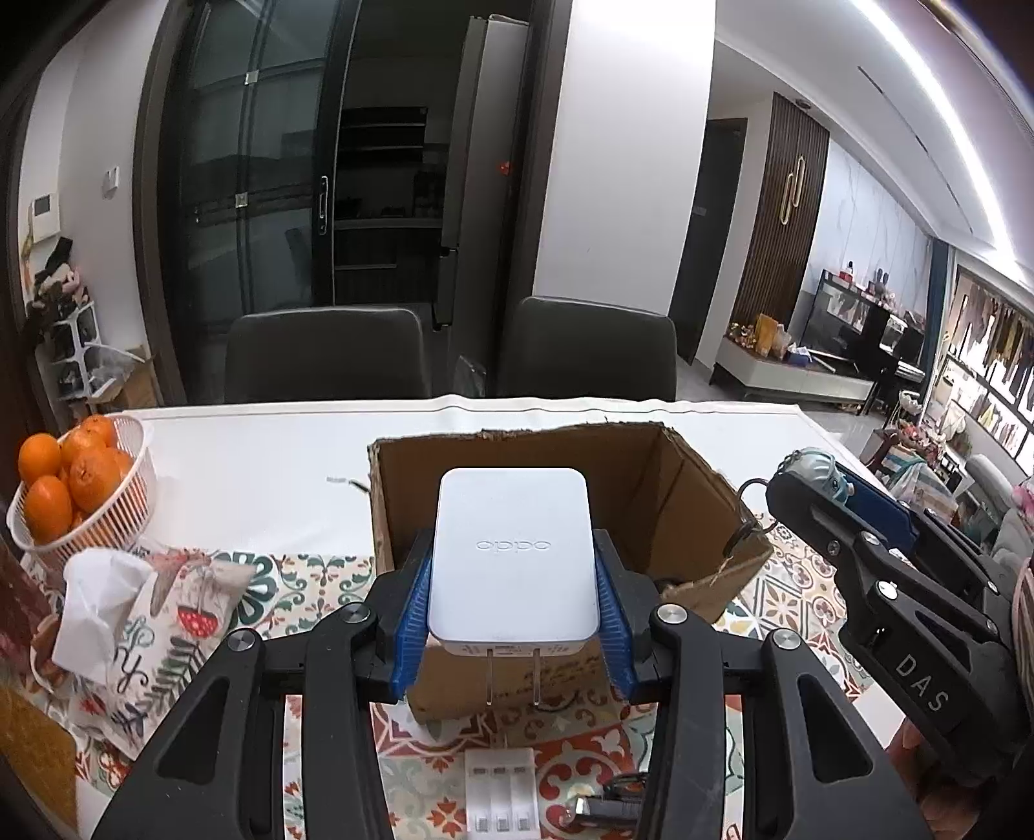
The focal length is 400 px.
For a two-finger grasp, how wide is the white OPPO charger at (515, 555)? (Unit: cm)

4.3 cm

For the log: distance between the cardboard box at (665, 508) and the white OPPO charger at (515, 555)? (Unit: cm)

25.3 cm

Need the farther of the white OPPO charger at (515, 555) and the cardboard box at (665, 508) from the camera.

The cardboard box

